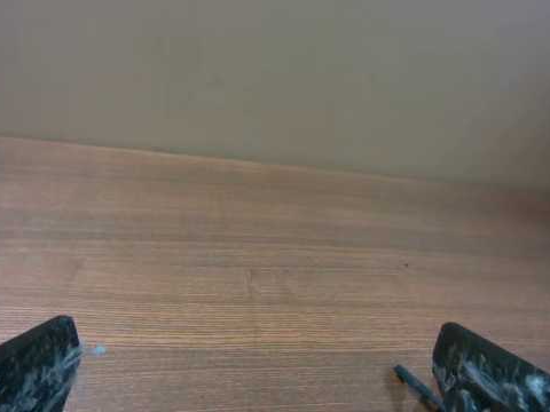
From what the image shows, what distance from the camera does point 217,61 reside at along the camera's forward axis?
553 millimetres

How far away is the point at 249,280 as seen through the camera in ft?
1.212

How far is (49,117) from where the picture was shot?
21.53 inches

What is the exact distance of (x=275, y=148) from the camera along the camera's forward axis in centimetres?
64.0

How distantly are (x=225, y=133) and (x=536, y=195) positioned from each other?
2.053ft

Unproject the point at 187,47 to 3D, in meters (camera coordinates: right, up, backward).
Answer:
(-0.128, 0.232, -0.537)

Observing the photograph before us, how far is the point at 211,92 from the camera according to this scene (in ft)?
1.885

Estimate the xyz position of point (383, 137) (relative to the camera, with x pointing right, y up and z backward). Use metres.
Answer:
(0.191, 0.120, -0.664)

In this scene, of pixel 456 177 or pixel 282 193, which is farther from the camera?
pixel 456 177

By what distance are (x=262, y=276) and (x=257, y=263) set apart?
2.1cm

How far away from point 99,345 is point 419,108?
1.965 ft

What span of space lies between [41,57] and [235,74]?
10.78 inches

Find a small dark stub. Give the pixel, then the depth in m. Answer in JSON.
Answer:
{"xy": [413, 385], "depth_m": 0.298}

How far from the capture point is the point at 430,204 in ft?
2.015

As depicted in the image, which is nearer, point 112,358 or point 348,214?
point 112,358

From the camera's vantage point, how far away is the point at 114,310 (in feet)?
0.998

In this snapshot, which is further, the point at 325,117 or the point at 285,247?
the point at 325,117

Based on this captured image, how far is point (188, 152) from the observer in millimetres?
613
